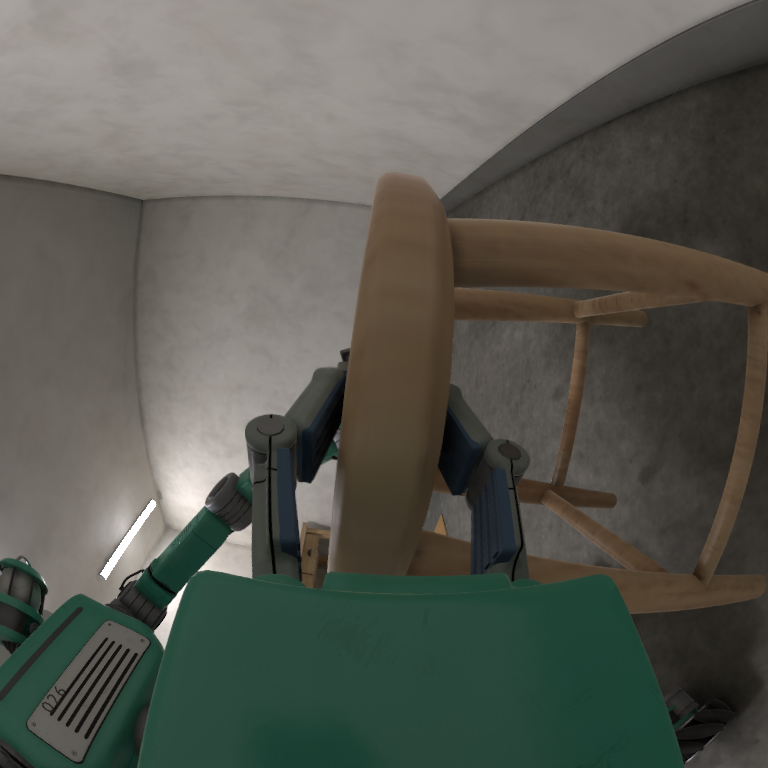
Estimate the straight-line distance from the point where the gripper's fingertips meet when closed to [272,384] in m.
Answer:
2.785

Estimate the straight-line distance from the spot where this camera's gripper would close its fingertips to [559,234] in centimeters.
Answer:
11.8

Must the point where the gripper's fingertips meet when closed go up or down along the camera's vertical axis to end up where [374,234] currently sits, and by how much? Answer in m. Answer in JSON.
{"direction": "up", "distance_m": 0.061}

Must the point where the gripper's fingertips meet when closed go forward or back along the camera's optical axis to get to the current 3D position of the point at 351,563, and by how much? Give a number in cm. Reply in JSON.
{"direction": "back", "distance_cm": 2.5}

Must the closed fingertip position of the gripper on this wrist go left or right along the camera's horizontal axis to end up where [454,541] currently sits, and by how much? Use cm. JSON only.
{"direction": "right", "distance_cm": 3.7}

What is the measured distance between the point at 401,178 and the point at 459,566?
189mm

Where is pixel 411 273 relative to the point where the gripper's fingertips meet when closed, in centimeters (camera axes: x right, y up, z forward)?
(0.8, 4.5, -2.9)

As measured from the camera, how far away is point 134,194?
1.834m

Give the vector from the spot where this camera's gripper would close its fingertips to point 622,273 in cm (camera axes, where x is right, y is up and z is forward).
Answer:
(12.3, 6.8, 0.7)

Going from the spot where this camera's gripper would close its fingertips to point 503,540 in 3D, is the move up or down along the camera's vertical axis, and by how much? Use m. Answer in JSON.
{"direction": "down", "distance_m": 0.025}

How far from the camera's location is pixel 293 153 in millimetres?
1239

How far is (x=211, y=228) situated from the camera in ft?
7.413

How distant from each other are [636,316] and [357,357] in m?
0.510

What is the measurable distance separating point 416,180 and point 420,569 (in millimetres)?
187

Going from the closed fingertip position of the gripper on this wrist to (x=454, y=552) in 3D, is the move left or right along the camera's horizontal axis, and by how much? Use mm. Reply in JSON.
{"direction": "right", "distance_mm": 36}

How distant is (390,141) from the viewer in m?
1.028

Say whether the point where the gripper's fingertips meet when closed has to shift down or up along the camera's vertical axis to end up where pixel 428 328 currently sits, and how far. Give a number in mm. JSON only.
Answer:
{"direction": "up", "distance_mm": 27}

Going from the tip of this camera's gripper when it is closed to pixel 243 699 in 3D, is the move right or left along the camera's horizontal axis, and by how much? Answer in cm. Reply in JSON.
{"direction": "left", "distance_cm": 1.6}

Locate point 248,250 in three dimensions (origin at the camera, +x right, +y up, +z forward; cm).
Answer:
(-108.3, 106.7, 235.5)

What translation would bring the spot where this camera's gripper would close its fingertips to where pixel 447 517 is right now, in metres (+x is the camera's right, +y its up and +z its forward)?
(0.290, -0.599, 1.289)
